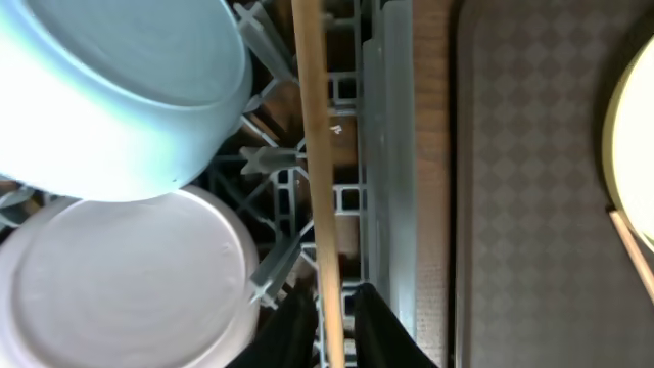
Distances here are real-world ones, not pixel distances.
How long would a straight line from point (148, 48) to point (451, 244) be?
About 19.5 centimeters.

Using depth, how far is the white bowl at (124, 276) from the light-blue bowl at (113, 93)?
About 6.9 centimeters.

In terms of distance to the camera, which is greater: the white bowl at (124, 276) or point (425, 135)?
Point (425, 135).

